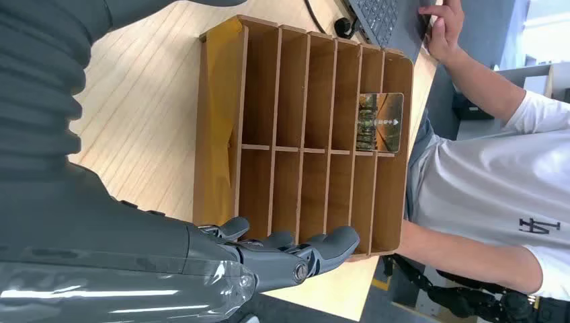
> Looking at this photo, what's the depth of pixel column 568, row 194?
54.0 cm
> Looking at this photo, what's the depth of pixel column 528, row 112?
62.3 cm
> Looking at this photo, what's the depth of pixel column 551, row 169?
56.6 cm
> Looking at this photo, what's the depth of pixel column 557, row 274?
48.8 cm
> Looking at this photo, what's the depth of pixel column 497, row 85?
62.5 cm
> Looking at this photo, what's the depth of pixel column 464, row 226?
63.6 cm
